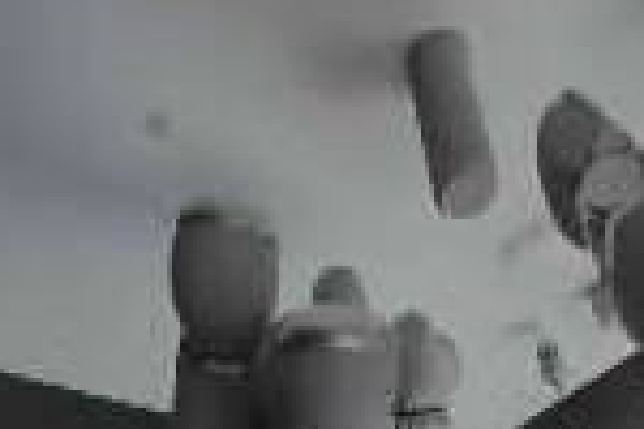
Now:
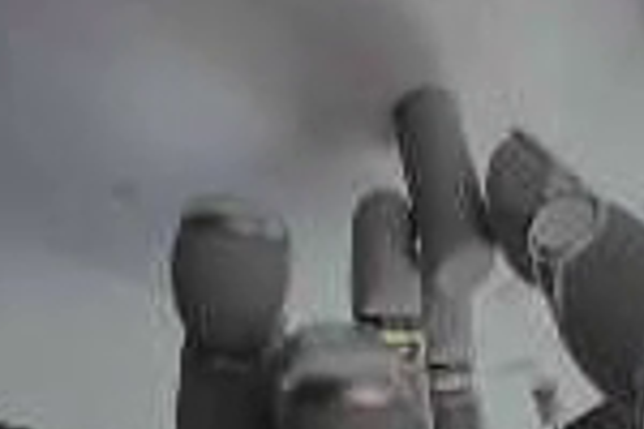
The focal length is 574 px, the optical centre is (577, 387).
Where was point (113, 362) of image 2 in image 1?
[133, 310]
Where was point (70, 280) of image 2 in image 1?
[97, 221]
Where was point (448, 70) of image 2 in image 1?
[458, 20]
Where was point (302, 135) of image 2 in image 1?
[323, 76]
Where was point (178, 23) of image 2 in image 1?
out of view
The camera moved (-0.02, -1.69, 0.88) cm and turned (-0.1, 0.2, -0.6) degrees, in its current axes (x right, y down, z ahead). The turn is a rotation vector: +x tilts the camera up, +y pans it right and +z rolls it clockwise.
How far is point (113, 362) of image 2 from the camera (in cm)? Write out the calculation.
In image 1: (133, 310)
Lens distortion: too large to triangulate
Depth by eye: about 15.7 cm
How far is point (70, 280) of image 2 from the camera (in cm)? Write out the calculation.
In image 1: (97, 221)
Lens distortion: too large to triangulate
Depth by eye: about 12.2 cm
